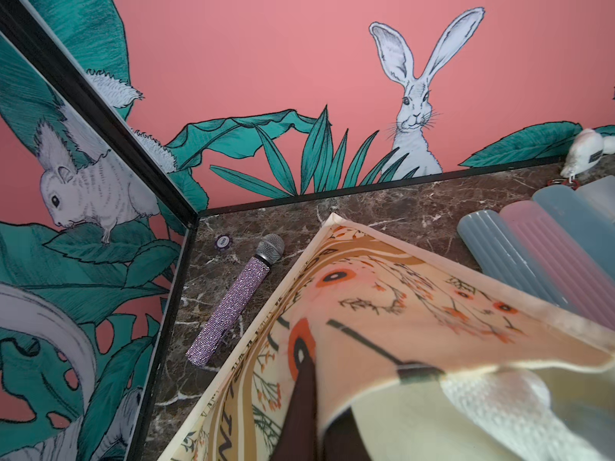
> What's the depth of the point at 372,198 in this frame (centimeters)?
55.7 centimeters
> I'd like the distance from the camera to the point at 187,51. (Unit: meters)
0.388 meters
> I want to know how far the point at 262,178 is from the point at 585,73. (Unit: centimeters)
62.4 centimeters
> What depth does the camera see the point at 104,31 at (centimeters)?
36.6 centimeters
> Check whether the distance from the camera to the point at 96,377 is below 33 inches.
yes
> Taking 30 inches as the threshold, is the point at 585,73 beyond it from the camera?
no
